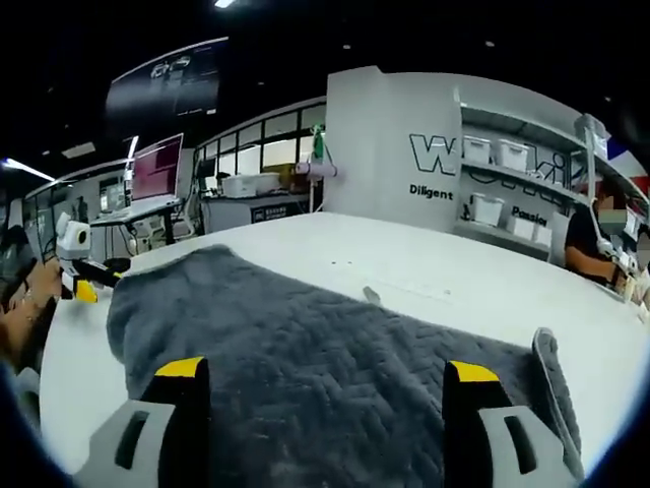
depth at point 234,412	0.13 meters
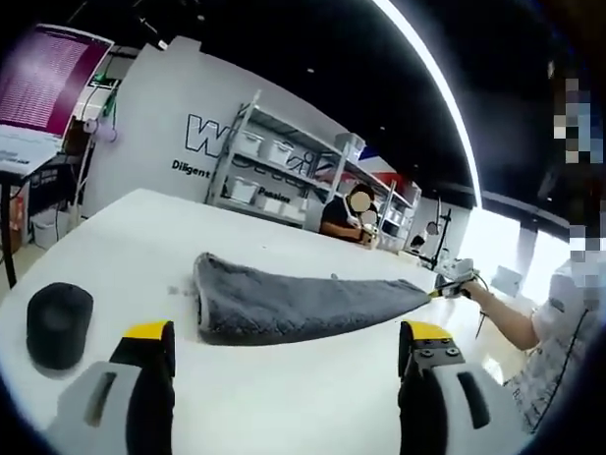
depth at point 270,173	2.97 meters
